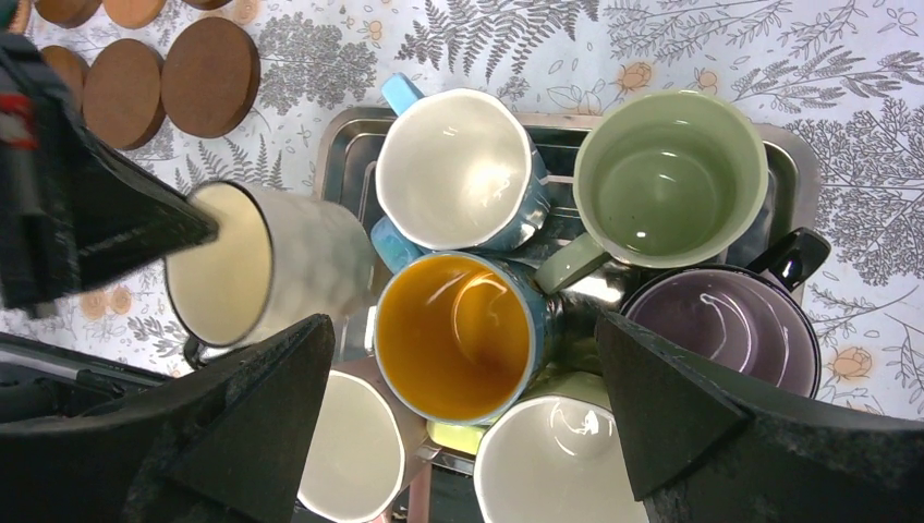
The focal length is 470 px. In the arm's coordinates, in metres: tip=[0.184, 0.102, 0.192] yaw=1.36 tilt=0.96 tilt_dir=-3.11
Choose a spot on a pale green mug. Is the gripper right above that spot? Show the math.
Pale green mug: at (671, 155)
Going straight down, the gripper lands at: (519, 311)
Offset right in the image ≈ 0.076 m
Offset up in the image ≈ 0.094 m
Image right, in the arm's axes = (cos(yaw), sin(yaw)) = (cos(1.36), sin(1.36)) = (0.209, 0.978)
Image up, in the arm's axes = (-sin(yaw), cos(yaw)) = (-0.978, 0.209)
Move = offset right × image right + offset up × image up = 0.076 × (0.209, 0.978) + 0.094 × (-0.978, 0.209) = (-0.076, 0.094) m
Goal = tip + move = (0.184, 0.102) + (-0.076, 0.094) = (0.108, 0.196) m
Distance to move = √((-0.076)² + 0.094²) = 0.121 m
Lined up (within 0.02 m)? 0.121 ≥ 0.02, so no
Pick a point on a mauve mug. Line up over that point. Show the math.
Mauve mug: at (722, 309)
Going straight down, the gripper lands at: (519, 311)
Offset right in the image ≈ 0.102 m
Offset up in the image ≈ -0.004 m
Image right, in the arm's axes = (cos(yaw), sin(yaw)) = (cos(1.36), sin(1.36)) = (0.209, 0.978)
Image up, in the arm's axes = (-sin(yaw), cos(yaw)) = (-0.978, 0.209)
Move = offset right × image right + offset up × image up = 0.102 × (0.209, 0.978) + (-0.004) × (-0.978, 0.209) = (0.025, 0.099) m
Goal = tip + move = (0.184, 0.102) + (0.025, 0.099) = (0.209, 0.201) m
Distance to move = √(0.025² + 0.099²) = 0.102 m
Lined up already (within 0.02 m)? 0.102 ≥ 0.02, so no
